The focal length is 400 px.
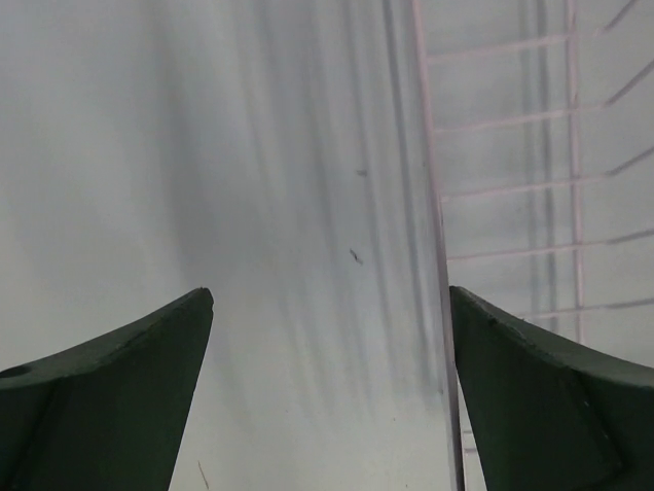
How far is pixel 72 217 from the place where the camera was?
21.7cm

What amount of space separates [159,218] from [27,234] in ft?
0.253

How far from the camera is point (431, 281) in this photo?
0.690ft

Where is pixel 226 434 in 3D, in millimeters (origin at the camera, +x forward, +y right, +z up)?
(238, -60, -113)

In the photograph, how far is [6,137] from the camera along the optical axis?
0.211 meters

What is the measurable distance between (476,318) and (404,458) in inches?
6.18

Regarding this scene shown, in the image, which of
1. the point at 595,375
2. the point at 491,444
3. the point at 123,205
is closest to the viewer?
the point at 595,375

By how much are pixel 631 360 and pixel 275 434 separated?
20.2cm

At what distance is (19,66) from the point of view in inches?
8.00

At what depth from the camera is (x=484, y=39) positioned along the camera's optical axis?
0.607 feet

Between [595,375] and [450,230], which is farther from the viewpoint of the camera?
[450,230]

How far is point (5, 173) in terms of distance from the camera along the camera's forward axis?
0.215 metres

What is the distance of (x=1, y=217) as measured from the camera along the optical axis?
220 mm

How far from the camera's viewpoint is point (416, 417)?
0.227 m

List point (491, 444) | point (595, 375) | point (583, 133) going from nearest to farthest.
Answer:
point (595, 375) < point (491, 444) < point (583, 133)

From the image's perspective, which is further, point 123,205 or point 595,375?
point 123,205

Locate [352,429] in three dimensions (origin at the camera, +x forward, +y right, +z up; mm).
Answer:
(232, 15, -107)

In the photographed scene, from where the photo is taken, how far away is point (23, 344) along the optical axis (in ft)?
0.773

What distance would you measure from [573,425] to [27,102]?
0.860 feet

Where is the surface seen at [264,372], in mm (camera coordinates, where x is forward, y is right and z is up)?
(228, -35, -72)

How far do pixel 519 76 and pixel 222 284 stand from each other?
0.181 metres

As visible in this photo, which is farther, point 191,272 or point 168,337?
point 191,272

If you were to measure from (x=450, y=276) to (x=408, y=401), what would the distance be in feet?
0.251
